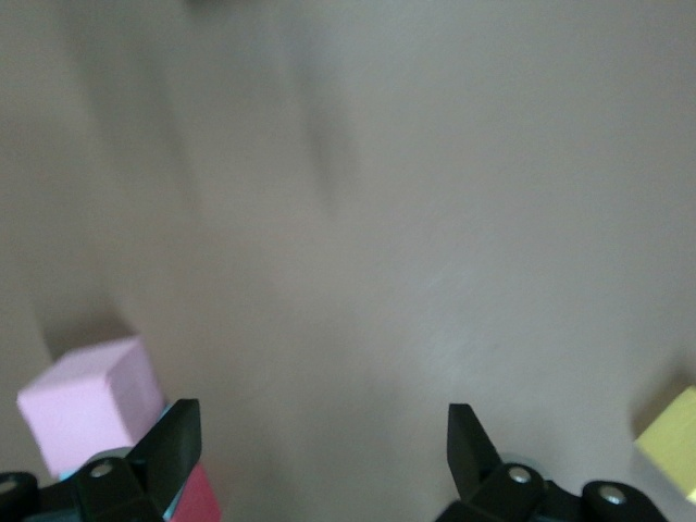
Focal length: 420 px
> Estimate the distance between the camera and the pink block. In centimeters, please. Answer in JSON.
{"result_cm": 28.1}
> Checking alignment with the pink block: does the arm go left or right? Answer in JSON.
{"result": "left"}
